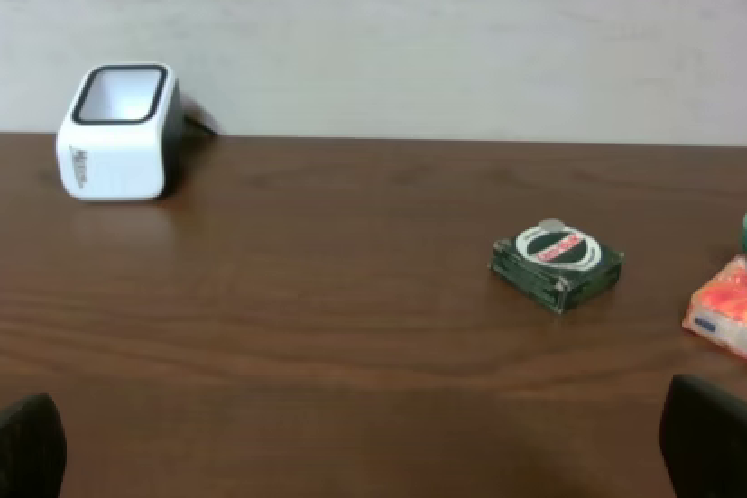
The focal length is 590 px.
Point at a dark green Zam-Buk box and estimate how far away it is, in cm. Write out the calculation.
Position in the image: (554, 262)
Edge pixels: (506, 238), (602, 289)
Apparent size = √((602 - 506)² + (289 - 238)²) = 109 px
Physical size ≈ 7.0 cm
Distance = focal length · physical size / apparent size = 590 · 7.0 / 109 = 37.9 cm
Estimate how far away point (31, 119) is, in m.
0.640
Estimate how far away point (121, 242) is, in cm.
45.4
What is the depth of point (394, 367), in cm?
33.7
